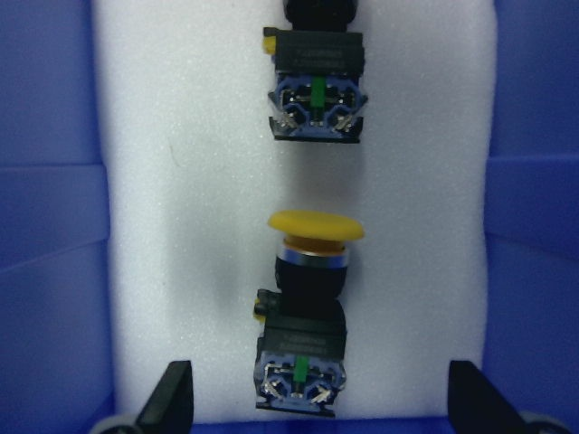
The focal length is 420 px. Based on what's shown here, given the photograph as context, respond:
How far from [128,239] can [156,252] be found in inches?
0.55

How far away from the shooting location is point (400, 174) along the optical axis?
18.5 centimetres

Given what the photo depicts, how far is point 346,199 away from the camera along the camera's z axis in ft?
0.614

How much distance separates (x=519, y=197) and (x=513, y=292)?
0.039 m

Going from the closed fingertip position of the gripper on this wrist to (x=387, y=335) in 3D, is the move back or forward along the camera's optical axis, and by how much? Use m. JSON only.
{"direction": "forward", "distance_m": 0.032}

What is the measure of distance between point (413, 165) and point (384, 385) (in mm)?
102

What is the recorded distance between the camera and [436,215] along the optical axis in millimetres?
186

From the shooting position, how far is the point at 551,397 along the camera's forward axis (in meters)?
0.147

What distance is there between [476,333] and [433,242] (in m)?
0.046

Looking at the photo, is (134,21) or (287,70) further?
(134,21)

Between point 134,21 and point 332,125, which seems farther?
point 134,21

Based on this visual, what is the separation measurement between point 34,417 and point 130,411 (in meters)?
0.062

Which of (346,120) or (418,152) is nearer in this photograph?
(346,120)

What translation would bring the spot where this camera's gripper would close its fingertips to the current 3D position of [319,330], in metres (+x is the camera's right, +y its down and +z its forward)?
(-0.002, -0.014, 0.002)

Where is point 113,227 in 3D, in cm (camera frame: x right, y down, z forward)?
(-8.0, 0.4, 18.9)

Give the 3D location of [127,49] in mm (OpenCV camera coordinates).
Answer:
(-71, -73, 180)

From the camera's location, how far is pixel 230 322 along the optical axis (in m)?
0.194

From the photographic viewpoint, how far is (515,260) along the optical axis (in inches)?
6.53

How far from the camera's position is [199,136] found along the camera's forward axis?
0.607 ft

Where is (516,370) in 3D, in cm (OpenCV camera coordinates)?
(8.9, 6.0, 16.6)

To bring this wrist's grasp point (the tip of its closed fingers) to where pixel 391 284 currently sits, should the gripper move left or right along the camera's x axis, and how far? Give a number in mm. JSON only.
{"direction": "right", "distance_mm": 33}

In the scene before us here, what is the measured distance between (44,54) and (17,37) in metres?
0.014

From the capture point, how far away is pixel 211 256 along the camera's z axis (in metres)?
0.191

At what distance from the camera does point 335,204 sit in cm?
18.8

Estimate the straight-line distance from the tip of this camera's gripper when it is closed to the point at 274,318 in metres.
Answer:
0.027
